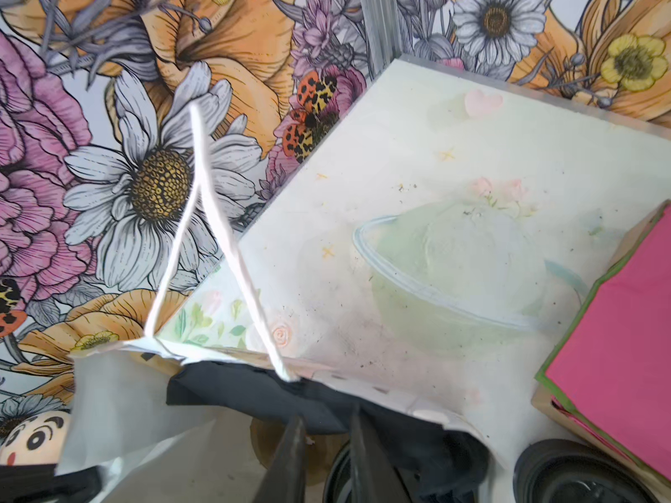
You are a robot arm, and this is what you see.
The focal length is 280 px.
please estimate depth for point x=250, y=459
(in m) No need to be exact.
Somewhere near 0.29 m.

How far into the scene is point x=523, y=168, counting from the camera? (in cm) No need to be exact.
37 cm or so.

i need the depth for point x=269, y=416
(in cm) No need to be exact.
Somewhere near 13 cm.

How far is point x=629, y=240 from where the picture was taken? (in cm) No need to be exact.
I'd estimate 29 cm.

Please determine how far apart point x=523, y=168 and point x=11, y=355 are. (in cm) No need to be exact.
Estimated: 72 cm.

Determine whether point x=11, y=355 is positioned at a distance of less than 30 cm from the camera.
nope

